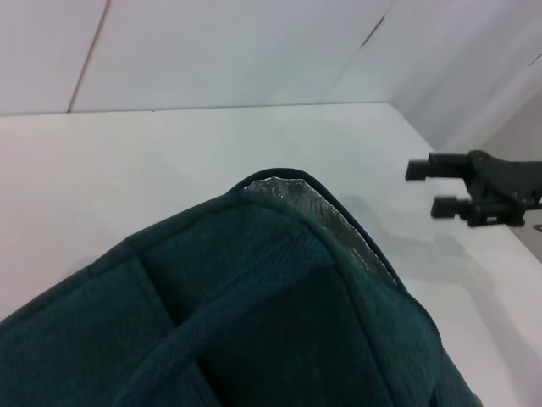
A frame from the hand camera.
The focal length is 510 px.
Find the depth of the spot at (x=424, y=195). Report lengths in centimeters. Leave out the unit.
74.5

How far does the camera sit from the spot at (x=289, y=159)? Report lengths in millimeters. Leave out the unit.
614

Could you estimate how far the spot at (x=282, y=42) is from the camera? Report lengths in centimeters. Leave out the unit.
57.0

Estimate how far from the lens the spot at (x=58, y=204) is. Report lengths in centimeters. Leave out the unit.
39.7

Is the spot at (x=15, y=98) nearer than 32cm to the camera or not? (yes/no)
No.

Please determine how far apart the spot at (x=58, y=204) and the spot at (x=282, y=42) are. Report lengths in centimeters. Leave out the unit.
30.6

